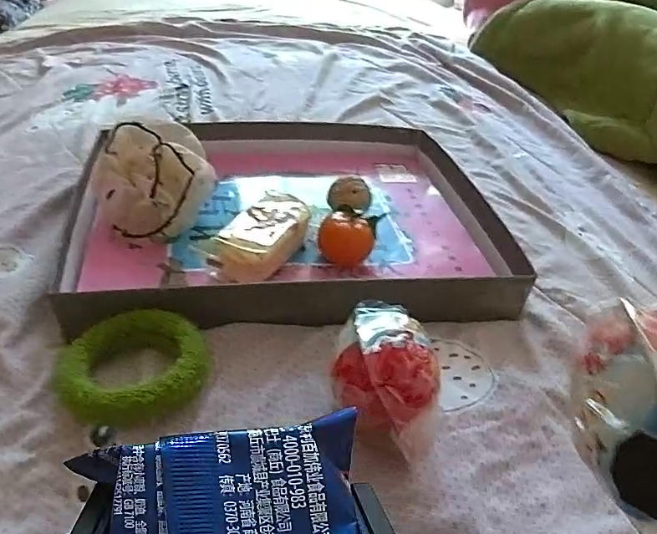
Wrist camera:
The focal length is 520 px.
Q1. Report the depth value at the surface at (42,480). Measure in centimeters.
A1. 18.9 cm

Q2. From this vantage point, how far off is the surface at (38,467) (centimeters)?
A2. 19.3 cm

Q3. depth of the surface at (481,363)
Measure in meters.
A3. 0.288 m

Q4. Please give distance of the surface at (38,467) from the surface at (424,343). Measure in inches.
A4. 7.2 in

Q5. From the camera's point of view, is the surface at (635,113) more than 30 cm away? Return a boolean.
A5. true

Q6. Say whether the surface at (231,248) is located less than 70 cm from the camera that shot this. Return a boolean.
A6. true

